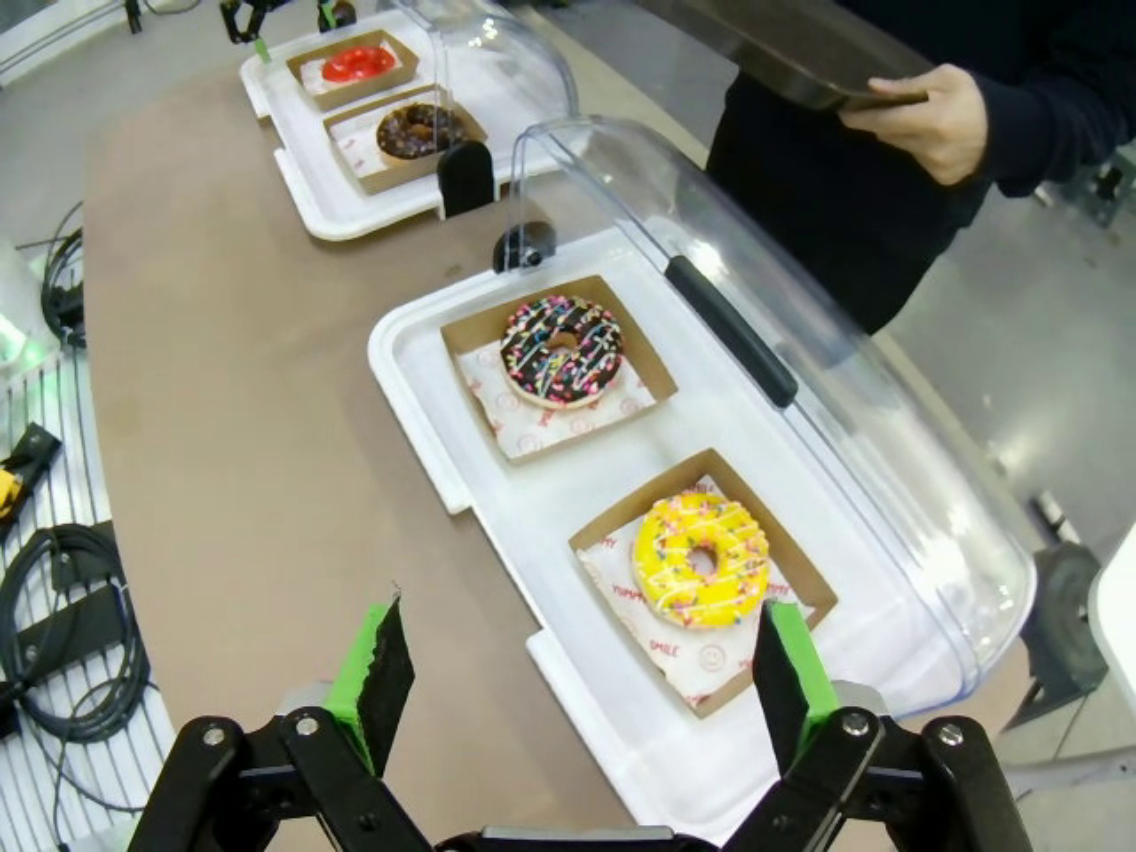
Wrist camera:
Q1. With respect to the picture, does the white tray at pixel x=687, y=773 head down or up to reach the yellow donut at pixel x=687, y=522? Format: JSON
A1. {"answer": "up"}

Q2. What horizontal direction, left or right, takes the white tray at pixel x=687, y=773 to the chocolate donut at pixel x=403, y=134 in this picture? Format: JSON
A2. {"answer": "left"}

Q3. Which way across the photo must the chocolate donut at pixel x=403, y=134 be dragged so that it reaches the yellow donut at pixel x=687, y=522? Answer right or left. Format: JSON
A3. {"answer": "right"}

Q4. For the chocolate donut at pixel x=403, y=134 to reach the white tray at pixel x=687, y=773, which depth direction relative to the camera is needed: farther or closer? Format: JSON
A4. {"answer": "closer"}

Q5. Does the sprinkled donut at pixel x=561, y=345 have a width larger than 5 centimeters? Format: JSON
A5. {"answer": true}

Q6. Please state whether the chocolate donut at pixel x=403, y=134 is down or up from the white tray at pixel x=687, y=773 in the image frame. Format: JSON
A6. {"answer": "up"}

